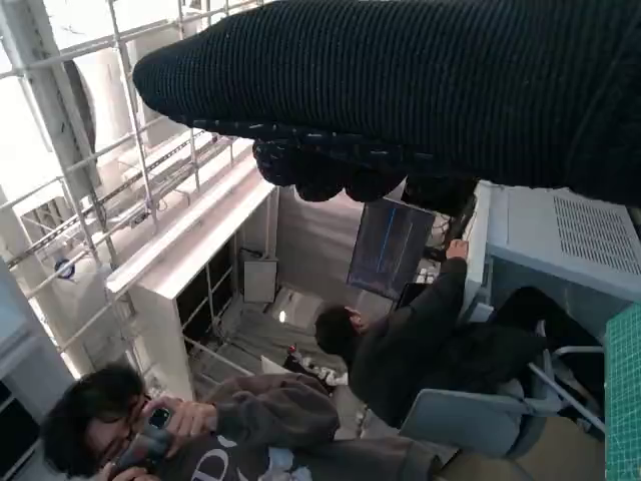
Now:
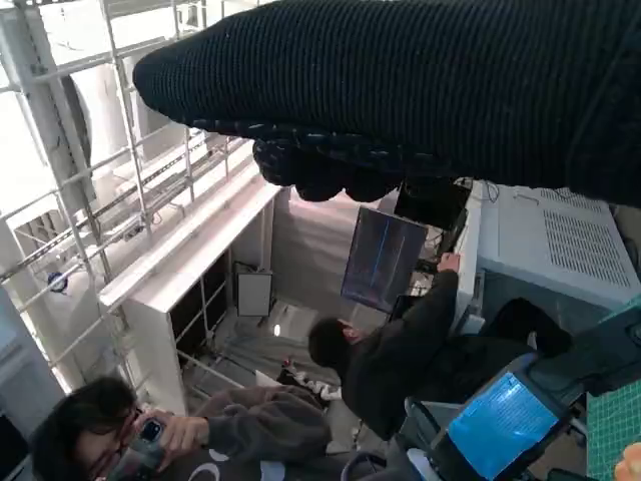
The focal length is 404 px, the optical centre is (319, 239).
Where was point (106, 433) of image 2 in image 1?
[116, 421]
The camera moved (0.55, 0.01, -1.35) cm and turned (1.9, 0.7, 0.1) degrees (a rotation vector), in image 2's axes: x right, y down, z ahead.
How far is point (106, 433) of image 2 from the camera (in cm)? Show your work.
Match in image 1: (116, 421)
Lens distortion: small
With the camera's turn undone = (116, 421) rotated by (-1.9, -0.7, -0.1) degrees = (107, 439)
Disparity in y = 439 − 433 = 6 px, too small to triangulate
Depth ≈ 74.2 cm
